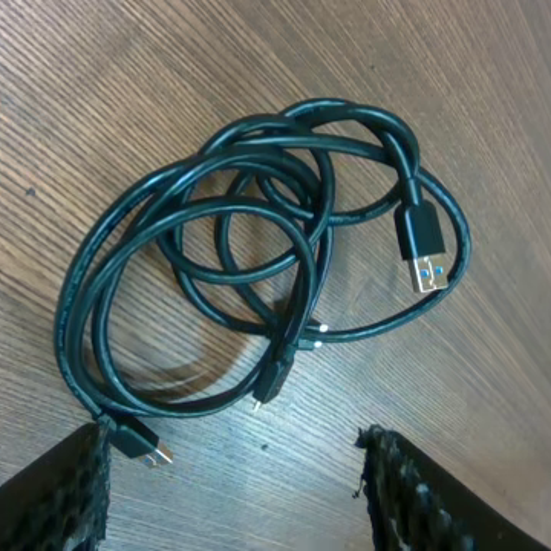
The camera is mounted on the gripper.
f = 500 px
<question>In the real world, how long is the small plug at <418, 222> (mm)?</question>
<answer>30</answer>
